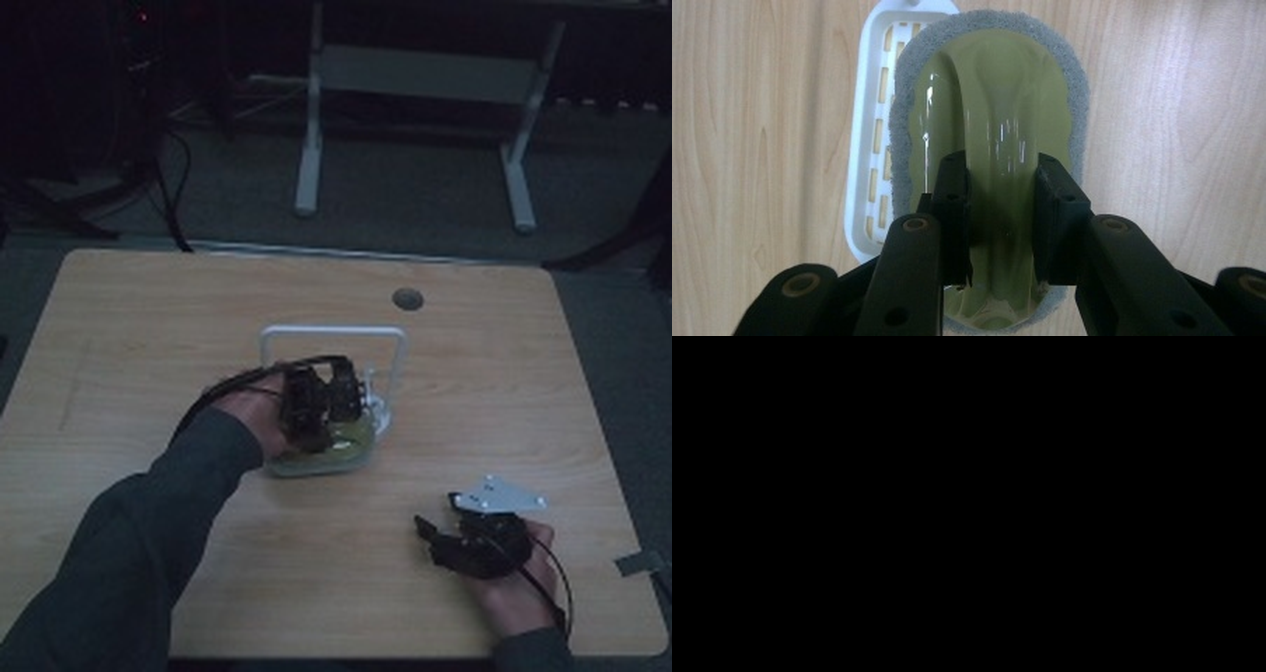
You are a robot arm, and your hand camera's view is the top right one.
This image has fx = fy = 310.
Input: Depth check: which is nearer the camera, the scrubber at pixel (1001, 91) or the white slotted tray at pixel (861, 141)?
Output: scrubber
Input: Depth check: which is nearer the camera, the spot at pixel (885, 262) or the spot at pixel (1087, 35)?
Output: spot at pixel (885, 262)
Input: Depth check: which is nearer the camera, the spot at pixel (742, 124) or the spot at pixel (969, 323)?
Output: spot at pixel (969, 323)
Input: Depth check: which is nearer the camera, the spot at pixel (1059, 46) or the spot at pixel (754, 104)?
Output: spot at pixel (1059, 46)
